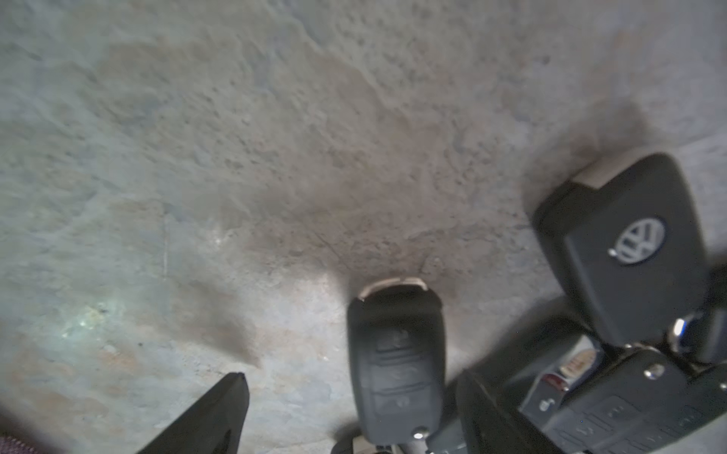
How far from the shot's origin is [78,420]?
0.365ft

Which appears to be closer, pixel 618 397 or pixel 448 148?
pixel 448 148

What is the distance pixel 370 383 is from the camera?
86mm

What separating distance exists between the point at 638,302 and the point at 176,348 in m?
0.155

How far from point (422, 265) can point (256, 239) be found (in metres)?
0.055

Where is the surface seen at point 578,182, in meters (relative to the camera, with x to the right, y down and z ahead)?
(0.061, -0.014, 0.069)

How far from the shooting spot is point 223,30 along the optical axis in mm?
57

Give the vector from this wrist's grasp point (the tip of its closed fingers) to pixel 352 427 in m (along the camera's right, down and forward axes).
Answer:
(-0.001, 0.034, 0.026)

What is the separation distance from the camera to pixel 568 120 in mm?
68

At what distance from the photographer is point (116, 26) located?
0.185 feet

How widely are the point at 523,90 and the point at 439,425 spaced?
0.110 metres

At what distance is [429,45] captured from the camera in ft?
0.197

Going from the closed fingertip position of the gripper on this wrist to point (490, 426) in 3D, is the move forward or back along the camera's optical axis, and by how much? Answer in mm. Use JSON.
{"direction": "back", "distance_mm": 25}

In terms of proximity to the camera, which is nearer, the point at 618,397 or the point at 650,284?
the point at 650,284

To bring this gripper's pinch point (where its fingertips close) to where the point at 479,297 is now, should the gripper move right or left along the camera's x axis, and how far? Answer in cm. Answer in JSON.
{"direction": "right", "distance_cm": 4.6}

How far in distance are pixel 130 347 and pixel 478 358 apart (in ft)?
0.448

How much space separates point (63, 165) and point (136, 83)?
0.031m

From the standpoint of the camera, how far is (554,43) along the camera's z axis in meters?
0.061

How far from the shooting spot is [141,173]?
0.070 m

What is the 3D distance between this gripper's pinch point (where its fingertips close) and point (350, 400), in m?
0.025

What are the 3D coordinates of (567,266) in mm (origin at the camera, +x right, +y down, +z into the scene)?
(61, 8, 72)

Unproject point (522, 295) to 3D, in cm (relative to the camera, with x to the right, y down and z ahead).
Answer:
(6.2, 2.0, 9.3)

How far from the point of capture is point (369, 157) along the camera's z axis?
0.231 ft

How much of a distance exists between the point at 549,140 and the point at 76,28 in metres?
0.118

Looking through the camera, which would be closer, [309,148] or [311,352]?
[309,148]
